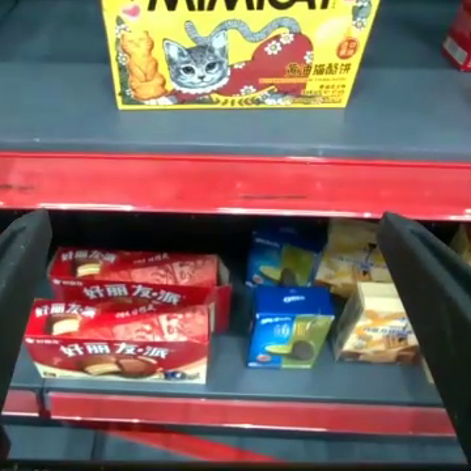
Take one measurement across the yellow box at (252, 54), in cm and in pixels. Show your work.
Physical span ≈ 17.3 cm
Opposite edges: (110, 54), (361, 54)
Span in the image = 361 − 110 = 251 px
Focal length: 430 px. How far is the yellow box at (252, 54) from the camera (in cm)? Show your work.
Distance = focal length × physical span / span in the image = 430 × 17.3 / 251 = 29.6 cm
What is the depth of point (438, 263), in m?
0.10
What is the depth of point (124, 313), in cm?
55.3
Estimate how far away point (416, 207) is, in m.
0.30
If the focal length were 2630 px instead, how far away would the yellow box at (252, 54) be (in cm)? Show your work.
Distance = focal length × physical span / span in the image = 2630 × 17.3 / 251 = 181.3 cm
